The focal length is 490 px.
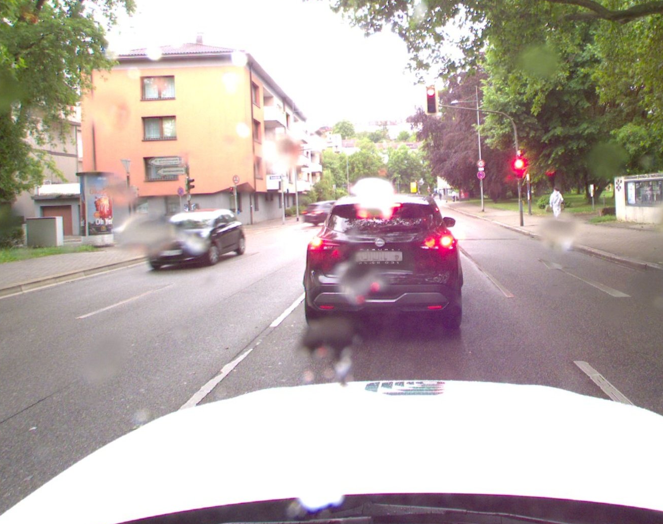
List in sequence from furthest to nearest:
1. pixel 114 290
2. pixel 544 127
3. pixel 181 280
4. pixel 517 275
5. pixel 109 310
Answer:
1. pixel 544 127
2. pixel 181 280
3. pixel 114 290
4. pixel 517 275
5. pixel 109 310

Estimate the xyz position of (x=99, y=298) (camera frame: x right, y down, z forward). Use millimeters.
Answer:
(-4108, 589, 9715)

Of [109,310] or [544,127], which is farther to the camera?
[544,127]

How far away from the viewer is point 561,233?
1649 cm

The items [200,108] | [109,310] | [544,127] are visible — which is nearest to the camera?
[109,310]

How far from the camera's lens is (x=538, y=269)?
388 inches

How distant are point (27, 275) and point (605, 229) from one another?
1709cm

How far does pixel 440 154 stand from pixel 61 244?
43530 mm

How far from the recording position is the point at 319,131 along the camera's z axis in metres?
72.6

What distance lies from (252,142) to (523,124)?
19191 mm

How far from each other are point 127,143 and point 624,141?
32139 mm

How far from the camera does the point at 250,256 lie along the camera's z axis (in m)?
15.0

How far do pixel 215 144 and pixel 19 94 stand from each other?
16.0 meters

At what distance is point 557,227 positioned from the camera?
19320 mm

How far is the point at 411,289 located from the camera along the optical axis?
5202 mm

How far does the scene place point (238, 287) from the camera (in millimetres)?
9334

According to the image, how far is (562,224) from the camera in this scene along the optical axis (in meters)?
20.5

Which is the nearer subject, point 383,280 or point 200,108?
point 383,280

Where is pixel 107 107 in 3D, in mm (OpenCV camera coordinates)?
(-15138, -10595, 34954)

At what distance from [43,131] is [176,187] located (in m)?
18.6

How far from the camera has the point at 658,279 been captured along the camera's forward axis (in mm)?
8167

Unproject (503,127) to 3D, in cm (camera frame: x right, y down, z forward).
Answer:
(1122, -859, 2984)

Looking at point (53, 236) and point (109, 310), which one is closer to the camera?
point (109, 310)
